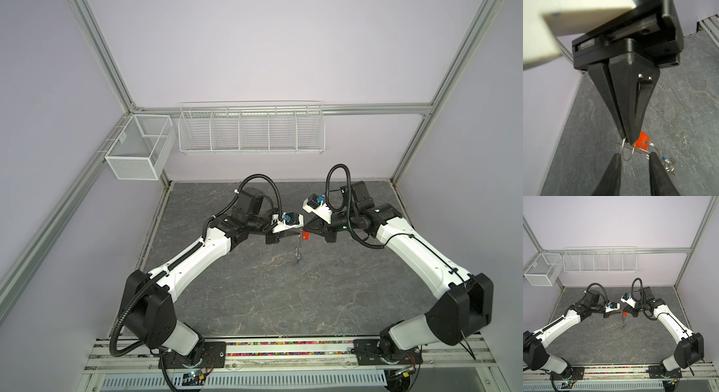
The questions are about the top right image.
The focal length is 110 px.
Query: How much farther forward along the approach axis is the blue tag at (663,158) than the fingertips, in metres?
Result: Looks like 0.132 metres.
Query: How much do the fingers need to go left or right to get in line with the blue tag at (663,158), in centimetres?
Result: Roughly 8.6 centimetres right for the blue tag at (663,158).
